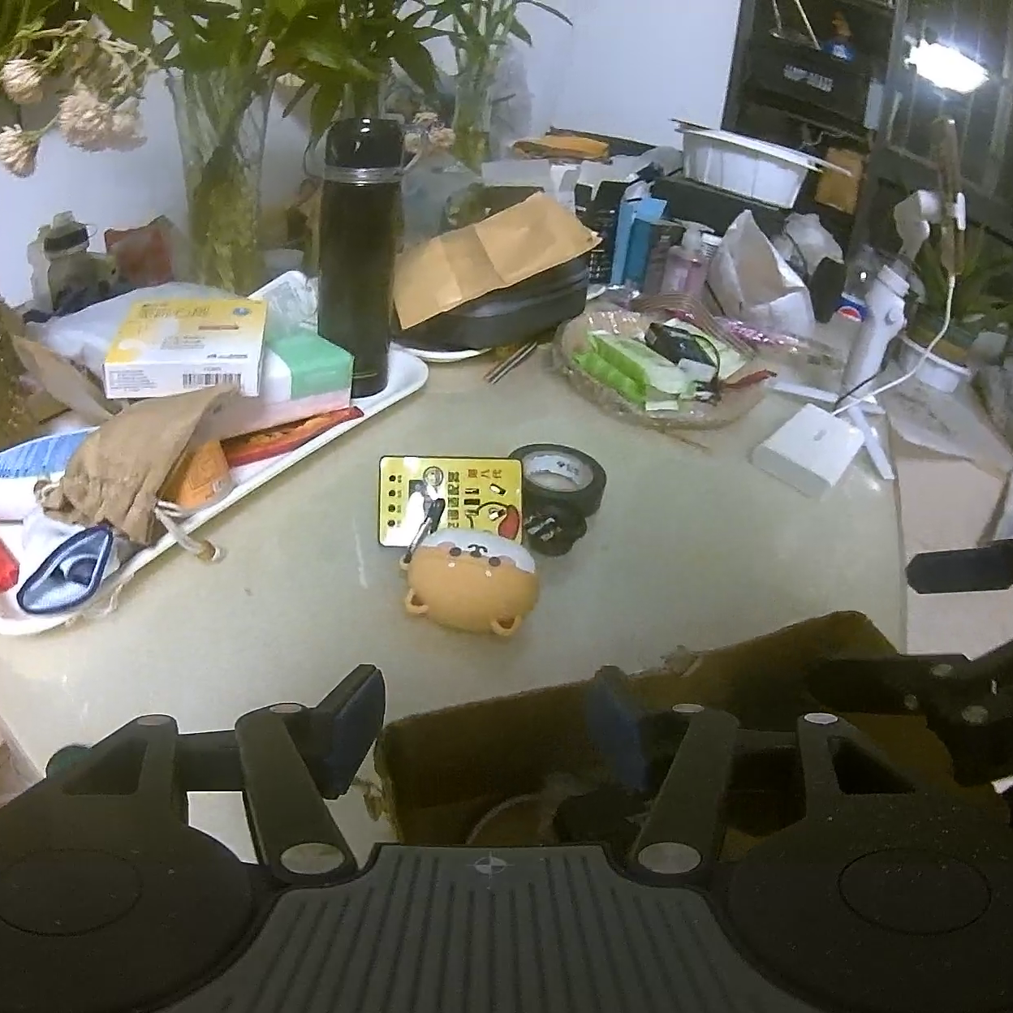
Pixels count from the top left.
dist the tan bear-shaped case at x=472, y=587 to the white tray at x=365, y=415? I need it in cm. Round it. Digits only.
22
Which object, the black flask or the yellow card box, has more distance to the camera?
black flask
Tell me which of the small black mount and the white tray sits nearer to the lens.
small black mount
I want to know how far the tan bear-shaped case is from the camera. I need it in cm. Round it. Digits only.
30
